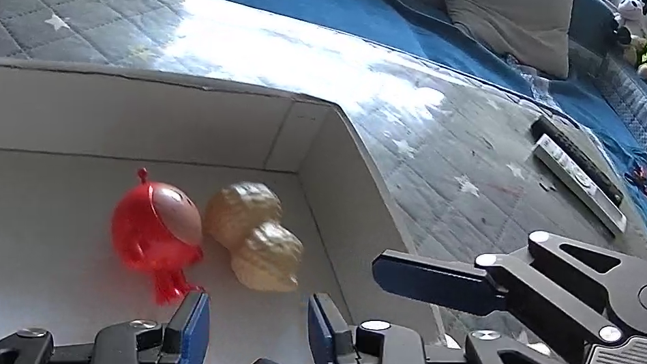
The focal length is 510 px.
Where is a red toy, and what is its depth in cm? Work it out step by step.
Location: (155, 220)
Edge pixels: (126, 265), (196, 206)
Apparent span = √((196 - 126)² + (265 - 206)²) = 92 px
Physical span ≈ 4.8 cm
Depth = focal length · physical span / apparent span = 510 · 4.8 / 92 = 26.6 cm
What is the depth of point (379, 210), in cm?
29.2
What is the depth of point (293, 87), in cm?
46.1
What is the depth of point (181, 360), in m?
0.108
